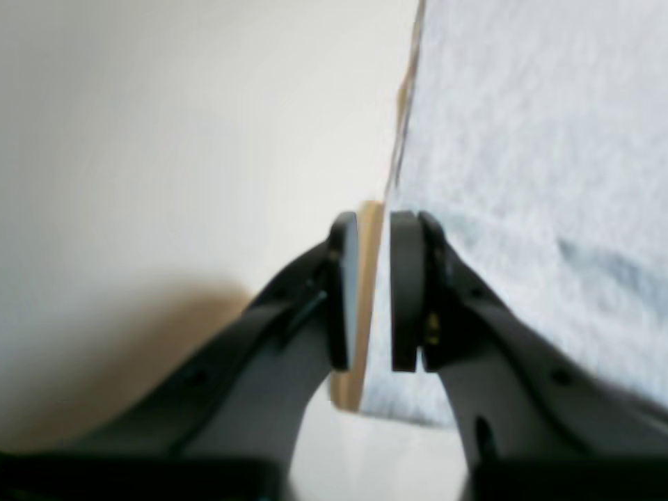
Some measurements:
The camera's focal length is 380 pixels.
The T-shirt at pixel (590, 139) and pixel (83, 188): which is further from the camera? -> pixel (83, 188)
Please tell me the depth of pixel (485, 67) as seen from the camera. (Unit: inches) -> 8.6
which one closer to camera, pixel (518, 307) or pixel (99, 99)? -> pixel (518, 307)
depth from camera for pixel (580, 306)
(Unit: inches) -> 6.7
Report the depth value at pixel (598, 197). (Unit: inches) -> 7.2
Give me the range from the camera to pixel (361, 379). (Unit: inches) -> 7.0
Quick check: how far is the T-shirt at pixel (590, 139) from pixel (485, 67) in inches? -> 2.9
